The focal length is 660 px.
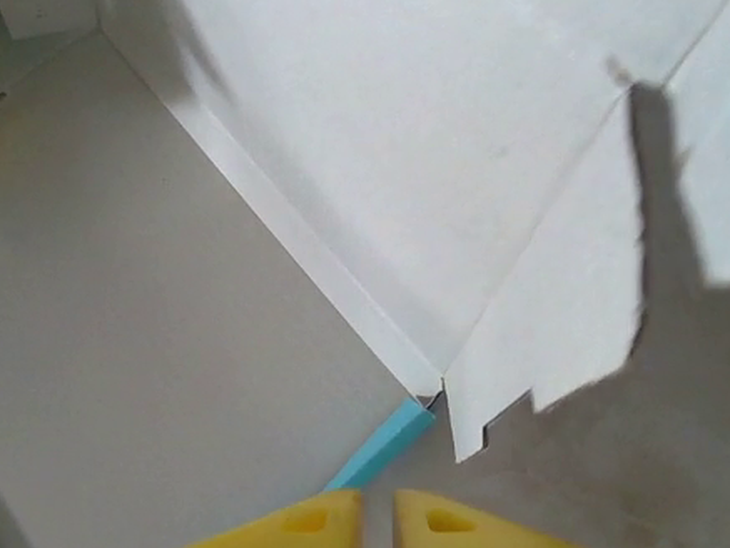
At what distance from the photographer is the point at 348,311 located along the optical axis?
218 mm

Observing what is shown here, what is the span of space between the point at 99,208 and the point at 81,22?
7.8cm

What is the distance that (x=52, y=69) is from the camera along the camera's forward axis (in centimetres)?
25.5

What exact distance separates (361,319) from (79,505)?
106 mm

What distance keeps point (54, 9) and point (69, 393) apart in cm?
14.5

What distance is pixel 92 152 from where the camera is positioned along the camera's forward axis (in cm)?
24.3

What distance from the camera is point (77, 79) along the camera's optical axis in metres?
0.253

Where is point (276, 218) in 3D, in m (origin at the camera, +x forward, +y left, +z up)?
(0.226, 0.030, 0.019)

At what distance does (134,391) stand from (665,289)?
178mm

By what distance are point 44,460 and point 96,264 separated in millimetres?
67

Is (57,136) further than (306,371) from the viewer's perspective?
Yes

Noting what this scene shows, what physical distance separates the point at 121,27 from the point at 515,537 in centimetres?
22.9

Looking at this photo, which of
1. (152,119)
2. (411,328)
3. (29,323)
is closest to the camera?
(411,328)

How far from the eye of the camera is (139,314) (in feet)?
0.734

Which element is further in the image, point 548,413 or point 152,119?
point 152,119

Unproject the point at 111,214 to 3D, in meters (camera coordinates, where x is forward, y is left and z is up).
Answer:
(0.236, 0.091, 0.021)

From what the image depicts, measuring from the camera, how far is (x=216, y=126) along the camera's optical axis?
232 millimetres

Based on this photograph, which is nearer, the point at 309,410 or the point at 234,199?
the point at 309,410

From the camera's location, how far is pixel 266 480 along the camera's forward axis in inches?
8.08

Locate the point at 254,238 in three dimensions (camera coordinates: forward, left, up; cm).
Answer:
(22.9, 3.8, 1.3)

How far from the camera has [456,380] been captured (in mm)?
192

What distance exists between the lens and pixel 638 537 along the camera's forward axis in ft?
0.637

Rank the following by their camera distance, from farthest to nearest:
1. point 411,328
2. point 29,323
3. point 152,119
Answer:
point 152,119 > point 29,323 > point 411,328
